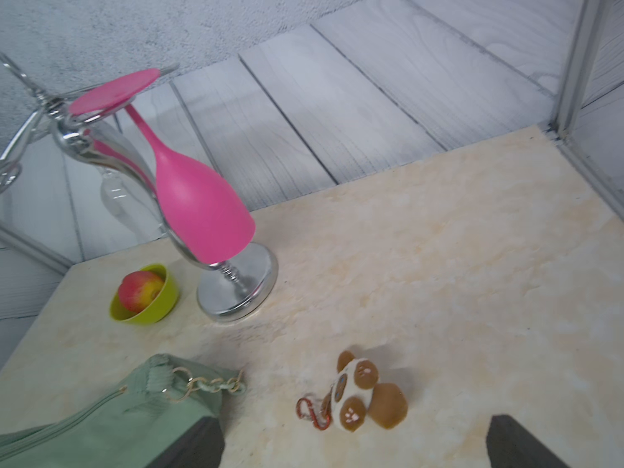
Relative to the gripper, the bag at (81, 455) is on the left.
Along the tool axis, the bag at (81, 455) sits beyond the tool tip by 0.12 meters.
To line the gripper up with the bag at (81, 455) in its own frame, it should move 0.30 meters left and 0.23 meters down.
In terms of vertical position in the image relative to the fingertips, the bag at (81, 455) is further down.
